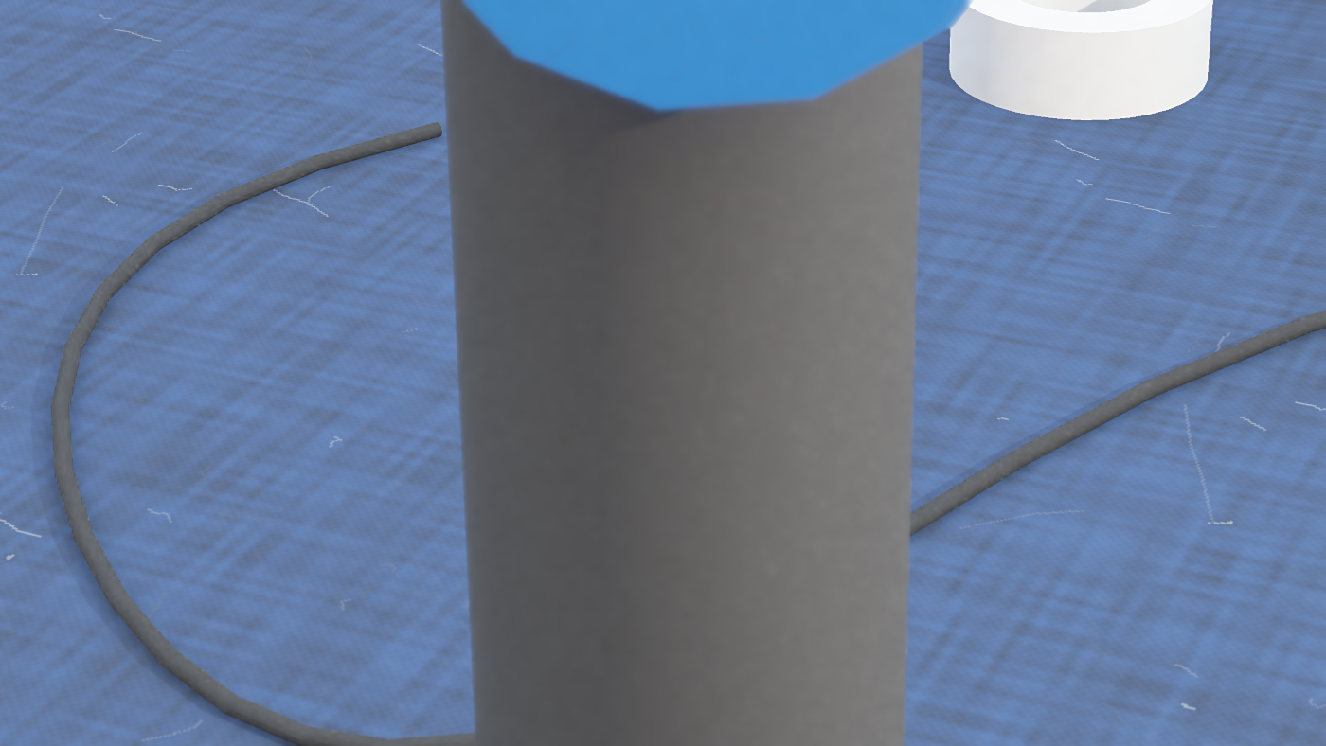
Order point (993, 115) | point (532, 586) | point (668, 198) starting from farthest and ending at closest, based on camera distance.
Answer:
point (993, 115)
point (532, 586)
point (668, 198)

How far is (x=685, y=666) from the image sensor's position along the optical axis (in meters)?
0.29

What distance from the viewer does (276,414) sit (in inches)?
21.47

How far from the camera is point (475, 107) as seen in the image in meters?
0.28

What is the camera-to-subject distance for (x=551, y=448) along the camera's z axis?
285mm

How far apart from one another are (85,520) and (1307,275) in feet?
0.75

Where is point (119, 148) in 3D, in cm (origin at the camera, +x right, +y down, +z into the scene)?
(-10.9, -4.5, 64.8)

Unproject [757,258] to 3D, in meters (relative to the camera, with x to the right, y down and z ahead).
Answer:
(0.008, -0.010, 0.273)

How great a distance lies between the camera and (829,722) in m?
0.30

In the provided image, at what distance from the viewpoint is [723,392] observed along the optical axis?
27.8 cm

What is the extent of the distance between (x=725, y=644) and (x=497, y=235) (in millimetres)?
43

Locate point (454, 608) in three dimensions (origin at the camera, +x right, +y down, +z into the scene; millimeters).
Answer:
(-32, 36, 489)

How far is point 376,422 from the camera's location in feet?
1.78

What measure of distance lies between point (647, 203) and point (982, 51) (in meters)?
0.40

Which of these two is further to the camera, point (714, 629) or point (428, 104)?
point (428, 104)

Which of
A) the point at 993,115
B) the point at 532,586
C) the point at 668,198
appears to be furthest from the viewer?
the point at 993,115

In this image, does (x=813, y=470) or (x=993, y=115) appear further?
(x=993, y=115)

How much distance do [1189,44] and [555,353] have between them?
15.73 inches

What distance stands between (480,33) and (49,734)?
21.6 centimetres

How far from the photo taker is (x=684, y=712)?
293mm

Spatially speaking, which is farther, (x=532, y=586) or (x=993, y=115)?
(x=993, y=115)

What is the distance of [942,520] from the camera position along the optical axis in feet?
1.68

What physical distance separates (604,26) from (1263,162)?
402 millimetres
